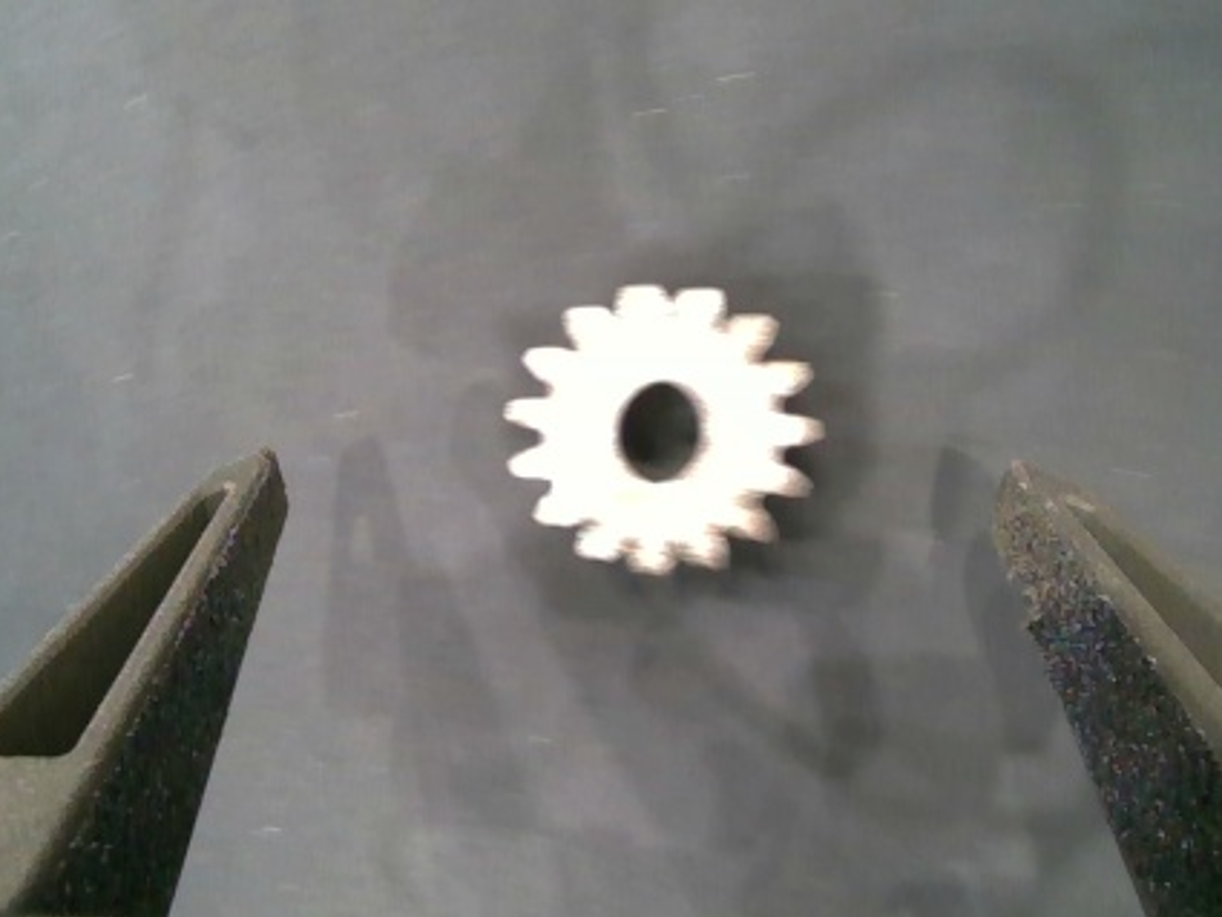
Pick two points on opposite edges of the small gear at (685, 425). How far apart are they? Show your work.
True size: about 3.9 cm
Endpoints: (542, 440), (796, 415)
Size in pixels = sqrt((796 - 542)^2 + (440 - 415)^2) = 255 px
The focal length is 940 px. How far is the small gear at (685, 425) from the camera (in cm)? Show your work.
Distance from the camera = focal length * true size / size in pixels = 940 * 3.9 / 255 = 14.4 cm
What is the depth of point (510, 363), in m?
0.16
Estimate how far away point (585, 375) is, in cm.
14.5
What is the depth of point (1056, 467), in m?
0.16
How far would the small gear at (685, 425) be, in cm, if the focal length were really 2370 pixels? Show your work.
Distance from the camera = focal length * true size / size in pixels = 2370 * 3.9 / 255 = 36.2 cm
